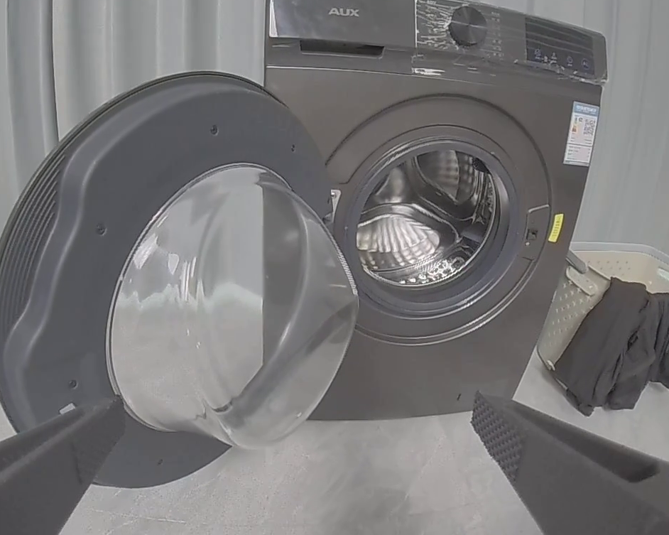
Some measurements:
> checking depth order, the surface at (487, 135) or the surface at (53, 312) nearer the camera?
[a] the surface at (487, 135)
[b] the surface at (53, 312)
[b] the surface at (53, 312)
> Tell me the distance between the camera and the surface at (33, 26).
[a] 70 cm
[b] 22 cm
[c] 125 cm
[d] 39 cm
[a] 70 cm
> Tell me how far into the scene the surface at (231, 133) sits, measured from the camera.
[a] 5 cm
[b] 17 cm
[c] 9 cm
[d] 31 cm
[d] 31 cm
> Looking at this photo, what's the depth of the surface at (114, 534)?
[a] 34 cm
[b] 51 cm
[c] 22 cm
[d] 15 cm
[b] 51 cm
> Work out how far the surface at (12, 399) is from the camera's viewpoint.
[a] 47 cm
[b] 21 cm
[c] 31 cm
[b] 21 cm
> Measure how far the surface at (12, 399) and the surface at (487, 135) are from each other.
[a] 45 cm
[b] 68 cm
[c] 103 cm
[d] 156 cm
[b] 68 cm
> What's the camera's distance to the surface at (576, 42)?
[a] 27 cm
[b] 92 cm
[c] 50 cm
[c] 50 cm
